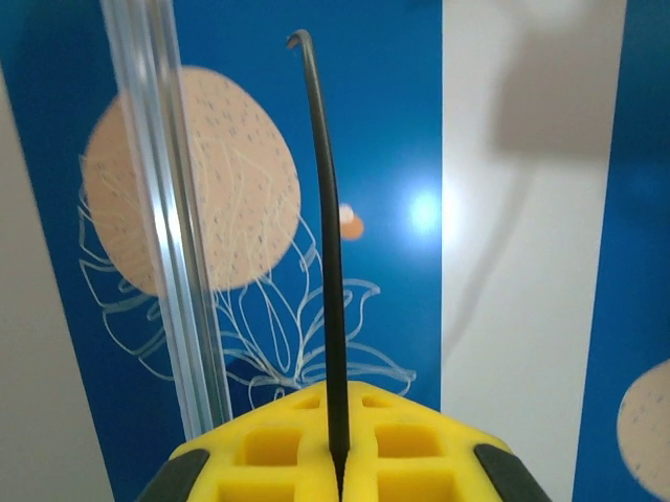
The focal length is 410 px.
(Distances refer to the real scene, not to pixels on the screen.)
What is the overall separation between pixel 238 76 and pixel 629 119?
0.326m

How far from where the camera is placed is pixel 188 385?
468mm

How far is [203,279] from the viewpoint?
0.455 meters

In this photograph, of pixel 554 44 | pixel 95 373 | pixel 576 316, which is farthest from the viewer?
pixel 95 373

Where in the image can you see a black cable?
(327,231)

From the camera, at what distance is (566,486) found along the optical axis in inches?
15.28

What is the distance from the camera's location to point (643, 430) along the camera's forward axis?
0.351 meters

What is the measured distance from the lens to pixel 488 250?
0.354 m

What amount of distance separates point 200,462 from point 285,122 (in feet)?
1.172

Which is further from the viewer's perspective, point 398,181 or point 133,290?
point 133,290

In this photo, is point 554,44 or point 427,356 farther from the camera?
point 427,356

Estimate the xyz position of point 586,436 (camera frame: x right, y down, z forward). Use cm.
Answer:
(22.7, 16.9, 36.9)

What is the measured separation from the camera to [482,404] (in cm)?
39.5

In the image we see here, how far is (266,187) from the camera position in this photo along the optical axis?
1.337 feet

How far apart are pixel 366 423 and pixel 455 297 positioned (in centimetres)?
32.1

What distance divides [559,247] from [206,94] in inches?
13.80

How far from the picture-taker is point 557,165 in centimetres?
32.0

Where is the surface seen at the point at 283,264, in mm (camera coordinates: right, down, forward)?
(-54, 14, 425)
